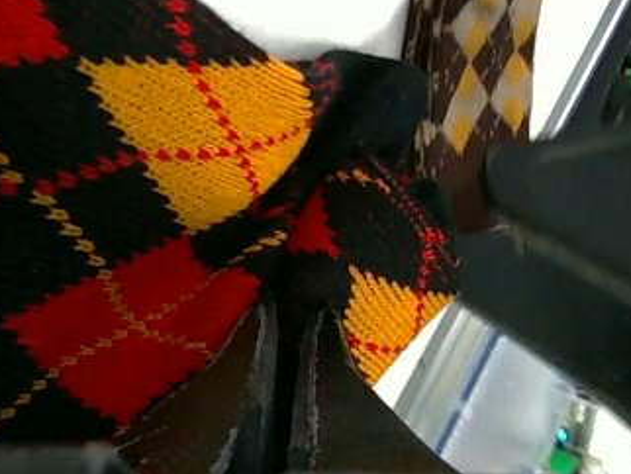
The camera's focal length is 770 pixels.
The surface at <22, 87> has a depth from the camera of 9.5 centimetres.
The distance from the camera to the surface at <581, 112> comes out to 38.0 centimetres.
By my estimate, the surface at <486, 331> is 37.0 centimetres from the camera.
Of the two, the surface at <324, 433> and the surface at <59, 196>, the farther is the surface at <59, 196>.
Seen from the camera, the surface at <451, 124> lies at a depth of 22.1 centimetres.
